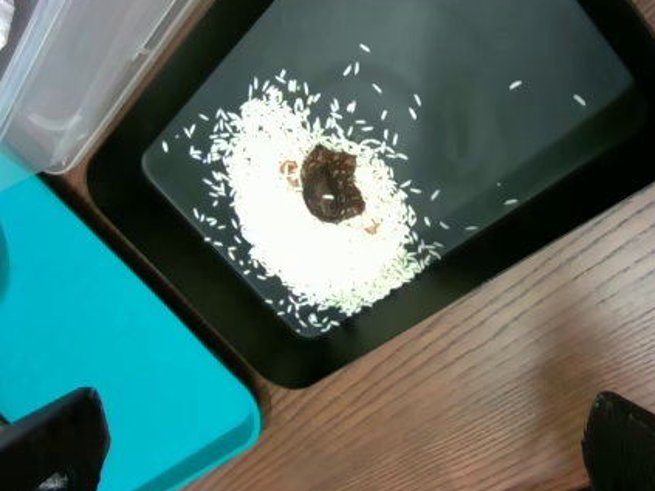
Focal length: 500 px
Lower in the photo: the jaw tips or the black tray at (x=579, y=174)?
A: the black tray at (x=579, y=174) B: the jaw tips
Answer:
B
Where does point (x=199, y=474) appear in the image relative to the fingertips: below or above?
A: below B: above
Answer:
A
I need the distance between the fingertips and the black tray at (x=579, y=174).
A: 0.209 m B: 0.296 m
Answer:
A
